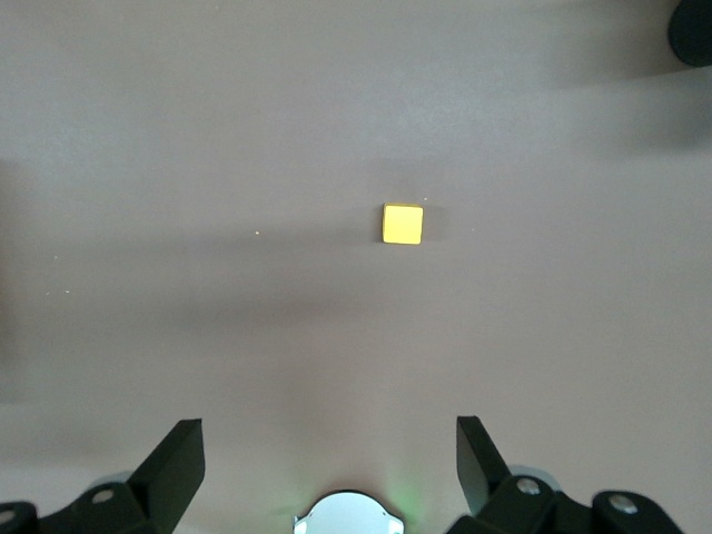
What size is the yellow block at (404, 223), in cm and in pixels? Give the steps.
Real size: about 5.2 cm
Edges: (383, 222), (422, 225)
Size in pixels = sqrt((422 - 383)^2 + (225 - 222)^2) = 39 px
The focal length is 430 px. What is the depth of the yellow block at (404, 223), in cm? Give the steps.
Depth = focal length * real size / size in pixels = 430 * 5.2 / 39 = 57.3 cm
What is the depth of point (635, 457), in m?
0.706
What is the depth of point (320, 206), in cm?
62.0
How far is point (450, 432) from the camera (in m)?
0.703
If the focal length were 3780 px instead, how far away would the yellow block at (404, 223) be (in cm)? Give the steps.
Depth = focal length * real size / size in pixels = 3780 * 5.2 / 39 = 504.0 cm
